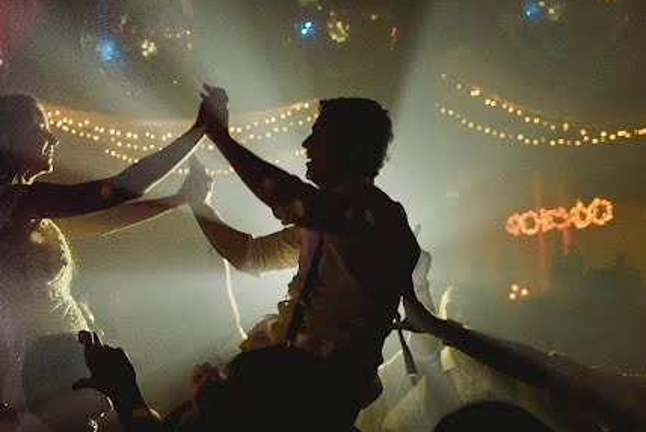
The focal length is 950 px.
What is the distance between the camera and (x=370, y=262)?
306cm

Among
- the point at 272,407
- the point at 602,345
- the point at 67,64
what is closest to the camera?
the point at 272,407

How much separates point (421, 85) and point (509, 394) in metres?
6.57

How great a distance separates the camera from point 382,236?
10.1 ft

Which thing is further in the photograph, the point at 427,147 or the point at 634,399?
the point at 427,147

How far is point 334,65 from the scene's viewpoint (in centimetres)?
672

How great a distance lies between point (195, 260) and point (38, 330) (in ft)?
17.1

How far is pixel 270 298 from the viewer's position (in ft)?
25.2

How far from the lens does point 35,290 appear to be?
3.67 metres

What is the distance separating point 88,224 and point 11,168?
0.45 meters

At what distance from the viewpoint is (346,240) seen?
3.07m

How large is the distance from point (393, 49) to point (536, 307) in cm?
206

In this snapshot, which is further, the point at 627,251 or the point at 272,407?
the point at 627,251

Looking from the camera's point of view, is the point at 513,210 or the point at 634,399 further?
the point at 513,210

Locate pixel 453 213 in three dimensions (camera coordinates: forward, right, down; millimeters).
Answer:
(13439, 1747, -43)

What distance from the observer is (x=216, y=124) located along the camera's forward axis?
134 inches

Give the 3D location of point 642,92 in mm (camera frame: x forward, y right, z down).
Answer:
(10786, 3379, -1335)

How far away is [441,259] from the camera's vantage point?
13.4 metres

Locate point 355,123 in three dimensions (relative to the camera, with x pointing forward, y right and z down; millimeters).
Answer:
(3213, 104, -310)

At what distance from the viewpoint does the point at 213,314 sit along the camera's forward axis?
8.01m

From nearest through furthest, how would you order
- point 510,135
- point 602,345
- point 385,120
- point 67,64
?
point 385,120, point 602,345, point 67,64, point 510,135

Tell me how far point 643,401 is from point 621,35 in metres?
4.25

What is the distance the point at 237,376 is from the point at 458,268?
1225cm
